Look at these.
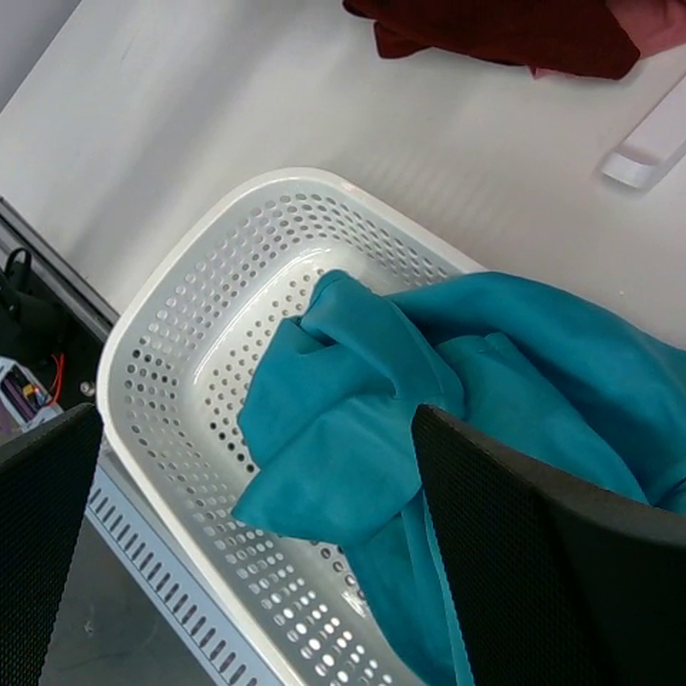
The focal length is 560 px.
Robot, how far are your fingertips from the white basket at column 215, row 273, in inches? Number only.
11.5
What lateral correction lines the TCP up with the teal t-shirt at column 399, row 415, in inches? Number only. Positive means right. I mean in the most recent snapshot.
3.0
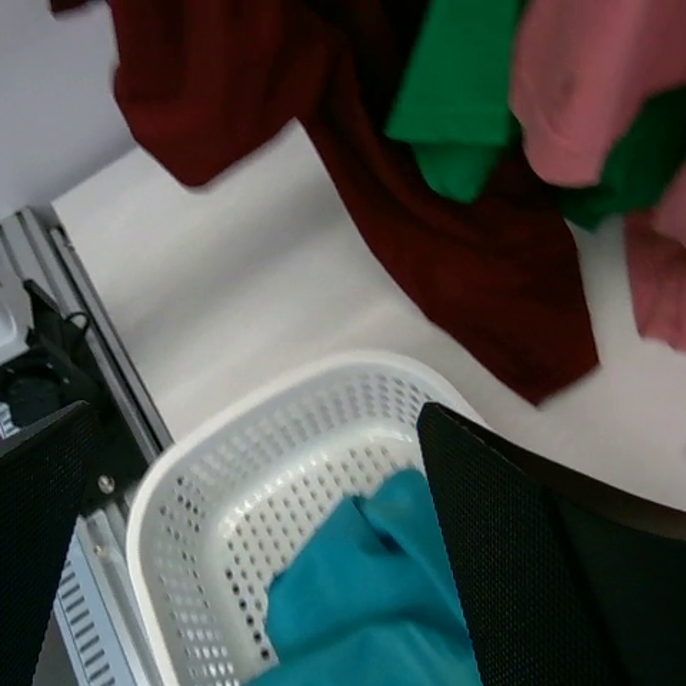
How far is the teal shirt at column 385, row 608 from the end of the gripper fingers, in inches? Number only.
9.0
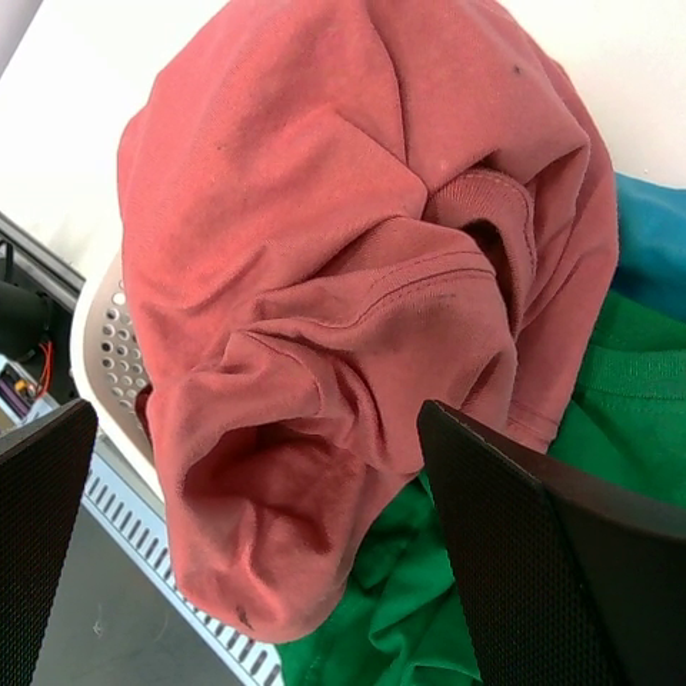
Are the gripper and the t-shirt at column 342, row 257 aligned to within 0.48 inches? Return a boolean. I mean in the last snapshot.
false
